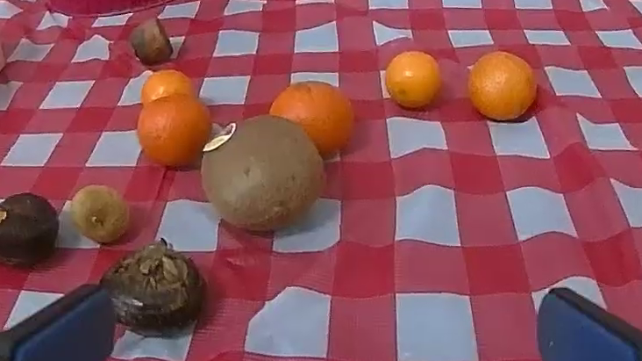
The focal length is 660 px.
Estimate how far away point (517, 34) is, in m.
0.458
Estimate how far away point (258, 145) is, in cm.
28.3
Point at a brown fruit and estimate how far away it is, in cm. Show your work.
Location: (265, 177)
Endpoints: (220, 214), (309, 137)
Size in pixels = sqrt((309 - 220)^2 + (214 - 137)^2) = 118 px
Real size: about 5.2 cm
Distance = focal length * real size / size in pixels = 660 * 5.2 / 118 = 29.1 cm
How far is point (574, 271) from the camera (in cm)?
25.8
